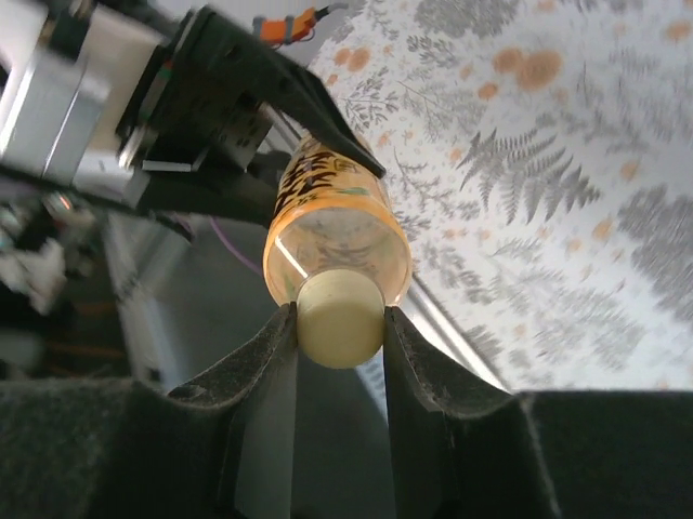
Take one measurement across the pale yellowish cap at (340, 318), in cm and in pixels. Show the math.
True span ≈ 3.4 cm
Edge pixels: (340, 269), (340, 368)
Apparent span = 368 − 269 = 99 px
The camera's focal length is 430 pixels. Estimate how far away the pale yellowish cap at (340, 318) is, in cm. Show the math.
Distance from the camera = focal length × true span ÷ apparent span = 430 × 3.4 ÷ 99 = 14.8 cm
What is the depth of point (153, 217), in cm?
81.1
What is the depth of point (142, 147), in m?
0.206
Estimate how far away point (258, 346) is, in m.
0.100
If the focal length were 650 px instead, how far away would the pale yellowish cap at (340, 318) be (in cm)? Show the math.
Distance from the camera = focal length × true span ÷ apparent span = 650 × 3.4 ÷ 99 = 22.3 cm
